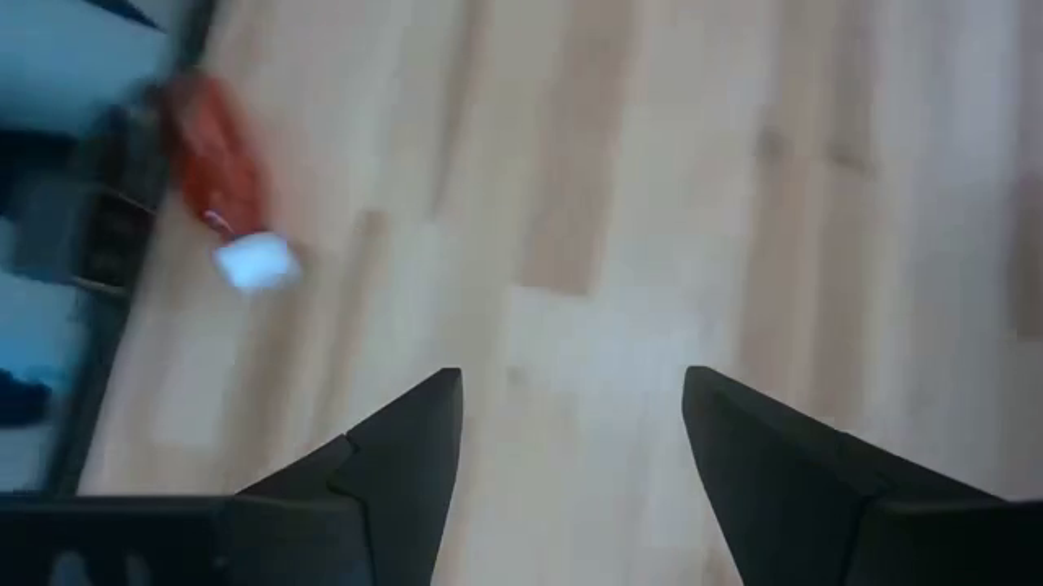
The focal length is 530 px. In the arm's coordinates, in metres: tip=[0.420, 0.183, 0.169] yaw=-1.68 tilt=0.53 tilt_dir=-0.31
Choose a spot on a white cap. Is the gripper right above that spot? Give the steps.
White cap: pixel (255, 259)
Spot straight below the gripper: (502, 382)
Offset right in the picture ≈ -0.132 m
Offset up in the picture ≈ 0.064 m
Picture right, in the arm's axes = (cos(yaw), sin(yaw)) = (cos(-1.68), sin(-1.68)) = (-0.109, -0.994)
Picture up, in the arm's axes = (-sin(yaw), cos(yaw)) = (0.994, -0.109)
Move = offset right × picture right + offset up × picture up = -0.132 × (-0.109, -0.994) + 0.064 × (0.994, -0.109) = (0.078, 0.124) m
Target = tip + move = (0.420, 0.183) + (0.078, 0.124) = (0.498, 0.307) m
Distance to move = √(0.078² + 0.124²) = 0.146 m
Lined up (within 0.02 m)? 0.146 ≥ 0.02, so no
